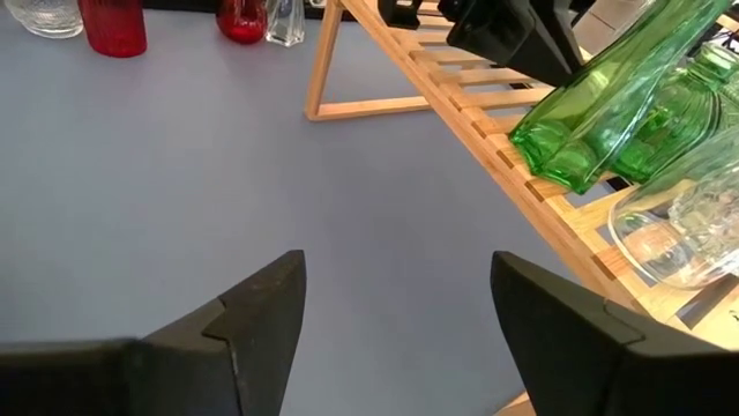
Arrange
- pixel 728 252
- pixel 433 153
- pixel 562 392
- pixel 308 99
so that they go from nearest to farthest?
pixel 562 392 → pixel 728 252 → pixel 308 99 → pixel 433 153

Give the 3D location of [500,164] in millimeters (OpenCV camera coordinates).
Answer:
(82, -25, 231)

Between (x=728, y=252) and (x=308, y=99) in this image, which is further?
(x=308, y=99)

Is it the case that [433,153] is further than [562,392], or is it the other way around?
[433,153]

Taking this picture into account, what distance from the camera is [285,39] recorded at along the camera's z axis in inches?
21.77

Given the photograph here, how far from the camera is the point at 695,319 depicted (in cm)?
18.6

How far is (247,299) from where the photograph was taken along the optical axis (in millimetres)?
73

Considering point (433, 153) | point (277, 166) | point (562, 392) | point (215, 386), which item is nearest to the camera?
point (215, 386)

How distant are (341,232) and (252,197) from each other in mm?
93

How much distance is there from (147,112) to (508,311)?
0.42 meters

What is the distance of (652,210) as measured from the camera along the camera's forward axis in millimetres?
219

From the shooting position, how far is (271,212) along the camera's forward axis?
361 mm

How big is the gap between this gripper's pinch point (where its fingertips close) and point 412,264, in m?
0.27

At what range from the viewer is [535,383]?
0.274ft

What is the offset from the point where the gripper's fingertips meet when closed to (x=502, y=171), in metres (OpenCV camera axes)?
(0.072, -0.039, 0.120)

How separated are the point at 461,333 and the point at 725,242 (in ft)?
0.66

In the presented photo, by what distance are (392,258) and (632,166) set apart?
21.0cm

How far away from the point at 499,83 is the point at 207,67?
1.171 feet

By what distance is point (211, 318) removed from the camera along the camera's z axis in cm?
6.6

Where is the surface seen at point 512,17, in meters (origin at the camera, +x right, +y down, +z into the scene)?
(0.092, -0.119, 0.237)

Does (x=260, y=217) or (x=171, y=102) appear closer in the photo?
(x=260, y=217)

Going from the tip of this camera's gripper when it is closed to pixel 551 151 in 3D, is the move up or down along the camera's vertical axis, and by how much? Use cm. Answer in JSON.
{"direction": "up", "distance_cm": 5.0}

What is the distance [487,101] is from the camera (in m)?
0.27

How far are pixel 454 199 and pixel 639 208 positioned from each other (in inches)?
9.30

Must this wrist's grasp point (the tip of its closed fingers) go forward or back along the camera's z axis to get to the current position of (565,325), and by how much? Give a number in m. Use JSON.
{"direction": "back", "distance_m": 0.037}

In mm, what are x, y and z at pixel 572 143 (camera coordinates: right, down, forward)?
(119, -35, 217)

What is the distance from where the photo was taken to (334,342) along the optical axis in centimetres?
29.9
